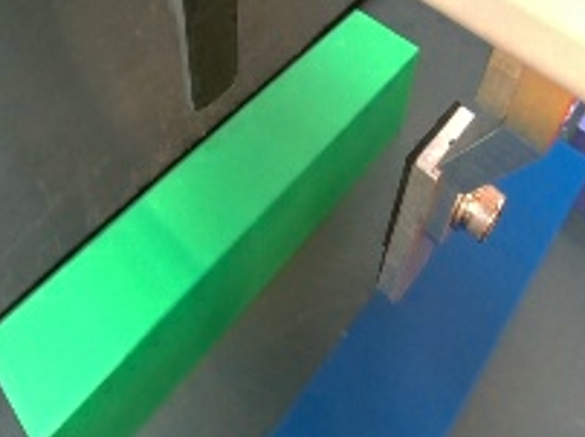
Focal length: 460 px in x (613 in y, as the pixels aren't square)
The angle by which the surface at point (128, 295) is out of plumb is 90 deg.
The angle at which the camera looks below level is 48 deg.
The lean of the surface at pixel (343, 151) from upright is 0 deg.
